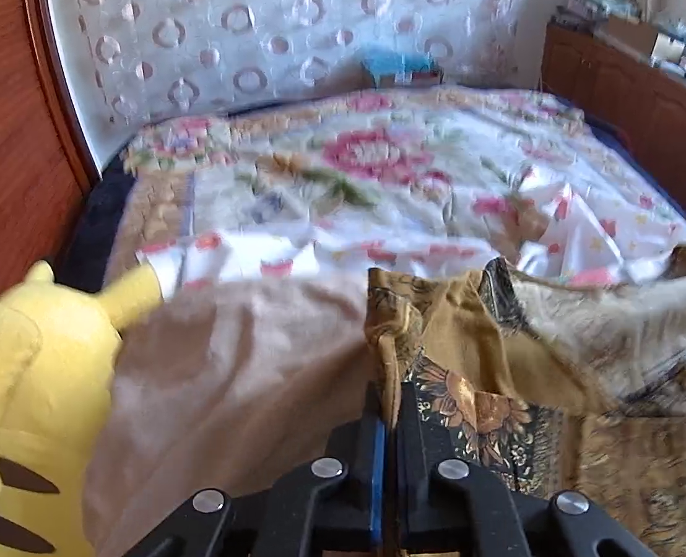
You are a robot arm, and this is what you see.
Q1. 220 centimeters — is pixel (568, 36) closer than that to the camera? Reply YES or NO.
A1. YES.

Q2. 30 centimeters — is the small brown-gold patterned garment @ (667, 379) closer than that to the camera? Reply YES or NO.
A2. YES.

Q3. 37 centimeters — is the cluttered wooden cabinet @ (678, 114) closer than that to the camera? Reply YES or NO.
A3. NO.

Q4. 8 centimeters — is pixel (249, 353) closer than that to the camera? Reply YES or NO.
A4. NO.

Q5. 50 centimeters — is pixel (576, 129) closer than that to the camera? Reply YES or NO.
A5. NO.

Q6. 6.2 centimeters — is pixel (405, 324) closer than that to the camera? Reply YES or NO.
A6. NO.

